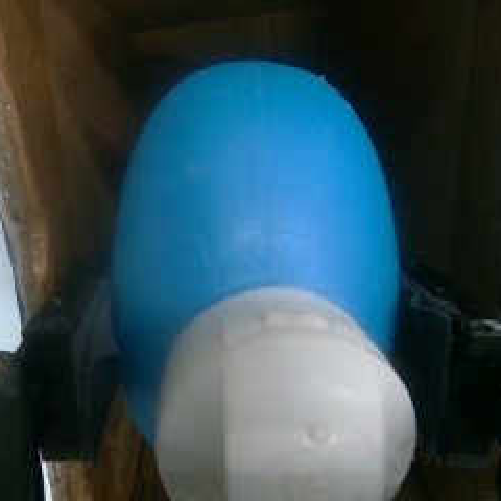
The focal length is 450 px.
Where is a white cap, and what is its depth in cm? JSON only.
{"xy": [287, 420], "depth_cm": 5.3}
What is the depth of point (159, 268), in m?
0.075
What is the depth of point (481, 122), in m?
0.096
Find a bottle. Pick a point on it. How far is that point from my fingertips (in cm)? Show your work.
Where the fingertips would meet: pixel (243, 276), depth ≈ 11.2 cm
Bottle: pixel (255, 261), depth ≈ 7.2 cm
Ahead = object depth - fingertip depth = 7.2 - 11.2 = -4.0 cm
Right of the fingertips ≈ -0.2 cm
Down from the fingertips ≈ -0.5 cm
Distance = √(ahead² + right² + down²) = √((-4.0)² + (-0.2)² + (-0.5)²) = 4.0 cm
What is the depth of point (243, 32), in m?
0.222
